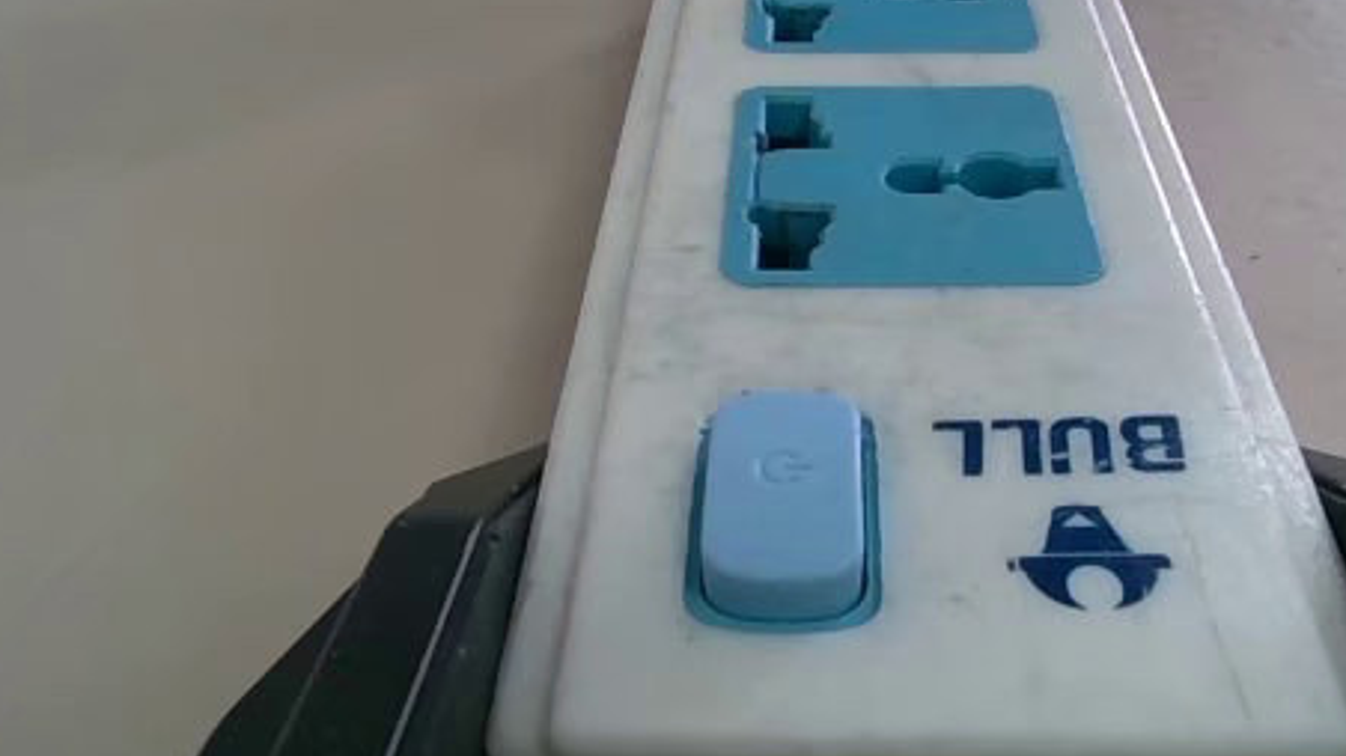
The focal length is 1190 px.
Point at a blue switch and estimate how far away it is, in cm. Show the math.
Location: (784, 519)
Opposite edges: (695, 507), (874, 507)
Size in the image = 874 − 695 = 179 px
Actual size ≈ 1.2 cm
Distance = focal length × actual size / size in the image = 1190 × 1.2 / 179 = 8.0 cm
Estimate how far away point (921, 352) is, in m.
0.094
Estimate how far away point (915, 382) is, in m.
0.092
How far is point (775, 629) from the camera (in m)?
0.076
